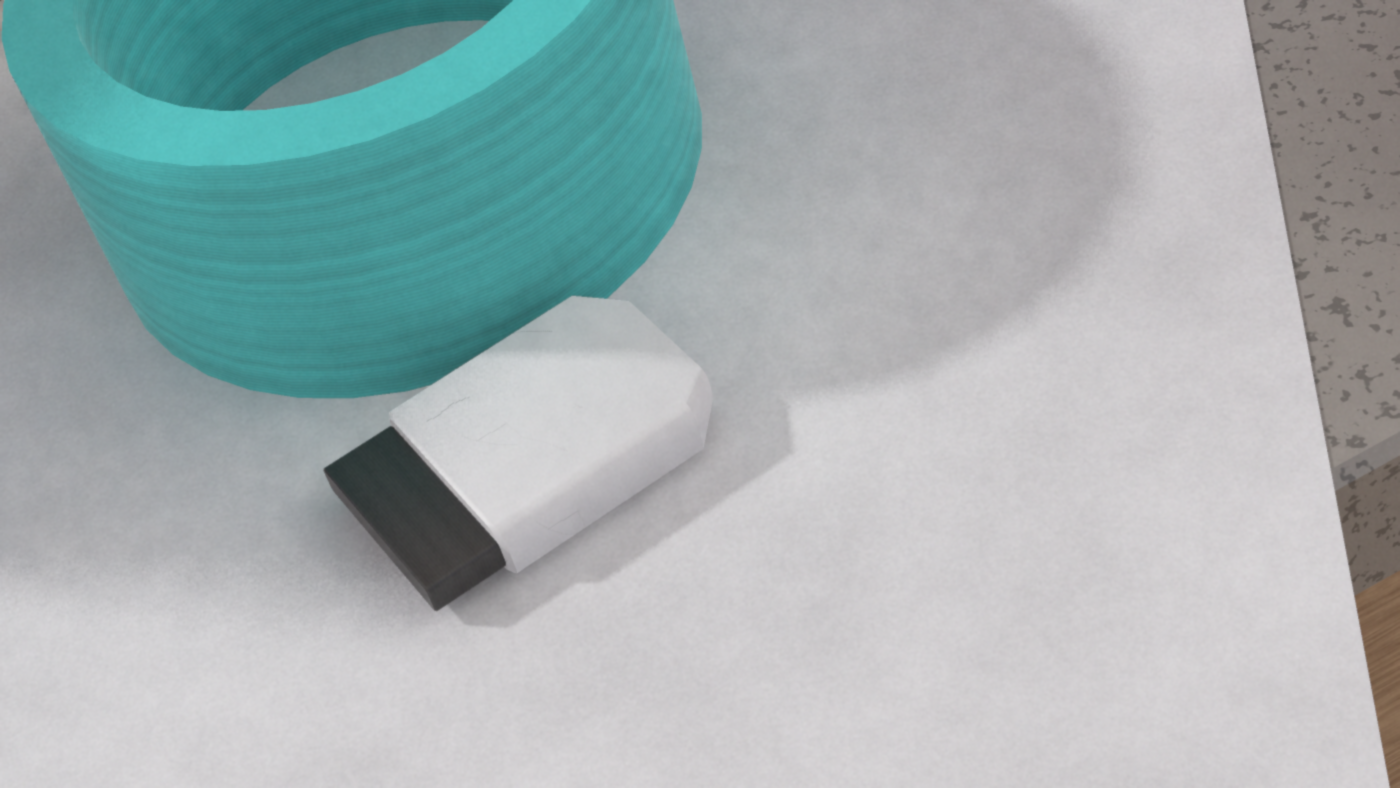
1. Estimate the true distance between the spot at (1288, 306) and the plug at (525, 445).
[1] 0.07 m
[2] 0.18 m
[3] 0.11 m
[3] 0.11 m
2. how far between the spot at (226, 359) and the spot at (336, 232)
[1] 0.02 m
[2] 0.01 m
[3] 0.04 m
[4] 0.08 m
[3] 0.04 m
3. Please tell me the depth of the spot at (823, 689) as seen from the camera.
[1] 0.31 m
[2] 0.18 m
[1] 0.31 m
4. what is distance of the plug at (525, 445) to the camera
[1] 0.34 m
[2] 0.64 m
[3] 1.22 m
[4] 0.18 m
[1] 0.34 m
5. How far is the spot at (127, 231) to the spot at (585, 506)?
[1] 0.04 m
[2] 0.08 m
[2] 0.08 m
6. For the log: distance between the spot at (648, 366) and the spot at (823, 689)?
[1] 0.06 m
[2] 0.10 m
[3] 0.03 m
[1] 0.06 m
